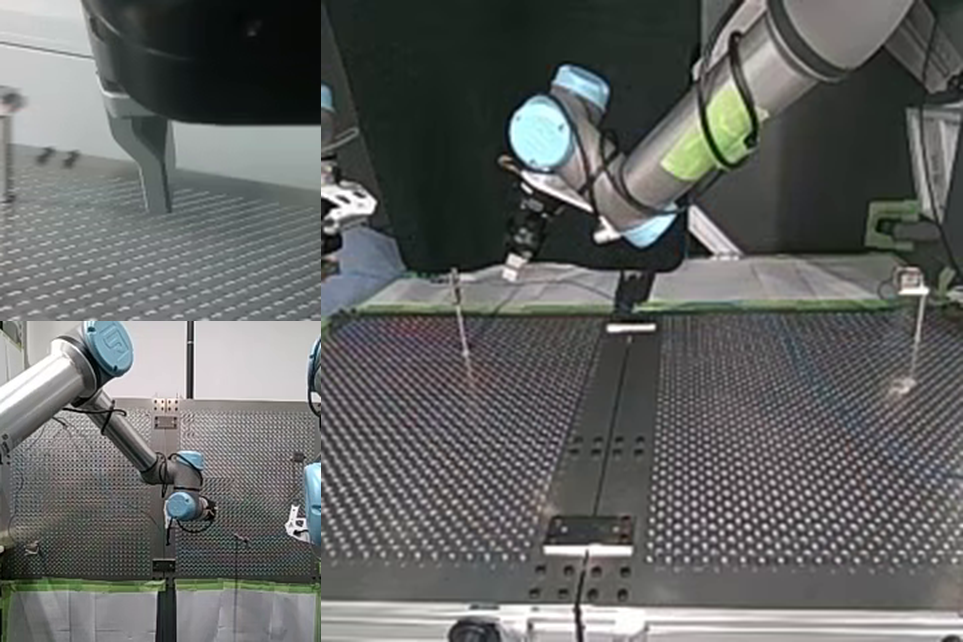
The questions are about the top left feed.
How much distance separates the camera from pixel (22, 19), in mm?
1331
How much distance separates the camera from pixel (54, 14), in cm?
138.5
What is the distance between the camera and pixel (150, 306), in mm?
465
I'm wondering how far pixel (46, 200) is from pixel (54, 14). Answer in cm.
85.2
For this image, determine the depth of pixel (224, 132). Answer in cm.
118.2
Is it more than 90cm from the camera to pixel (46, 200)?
no
